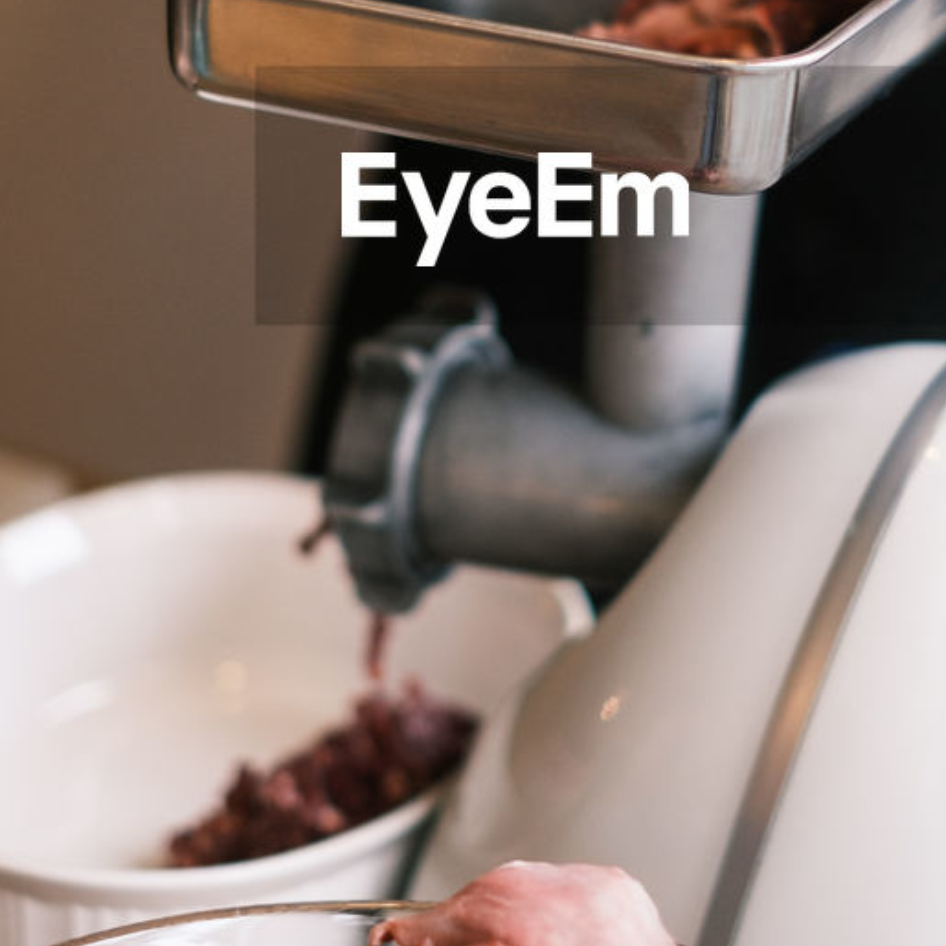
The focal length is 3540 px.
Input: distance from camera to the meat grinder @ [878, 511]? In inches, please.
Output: I'd estimate 31.1 inches.
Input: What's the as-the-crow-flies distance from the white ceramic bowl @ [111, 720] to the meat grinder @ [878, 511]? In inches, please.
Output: Close to 11.5 inches.
